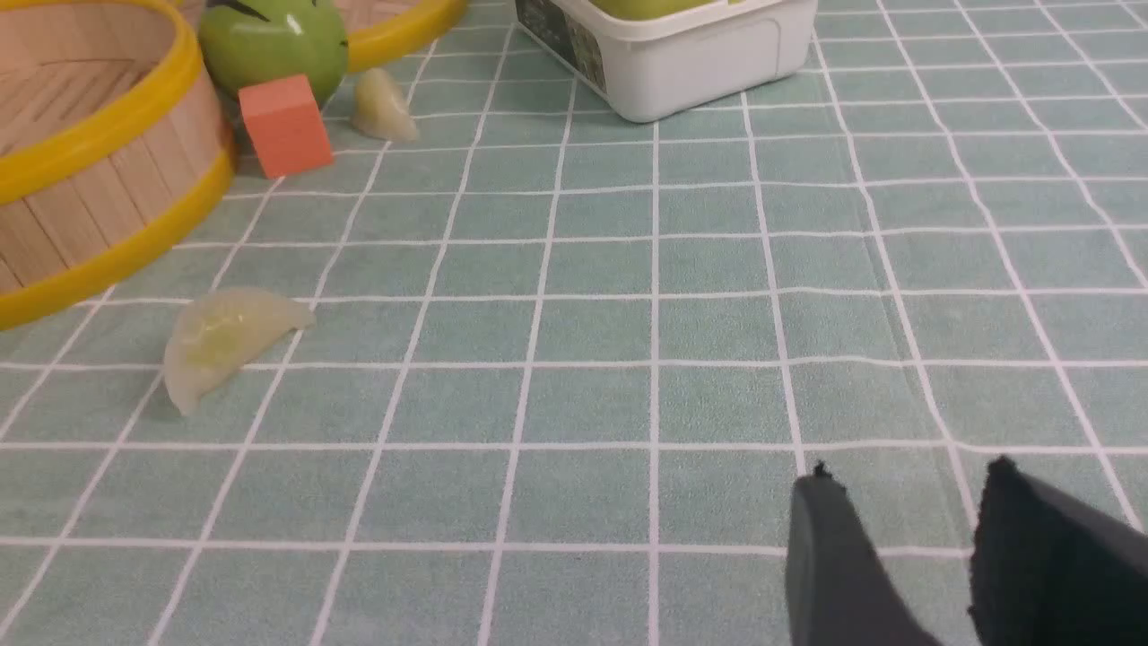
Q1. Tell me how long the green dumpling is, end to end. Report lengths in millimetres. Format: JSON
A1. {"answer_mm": 54}

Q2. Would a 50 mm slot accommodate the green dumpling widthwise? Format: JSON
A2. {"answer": true}

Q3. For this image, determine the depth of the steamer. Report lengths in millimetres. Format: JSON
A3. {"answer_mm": 355}

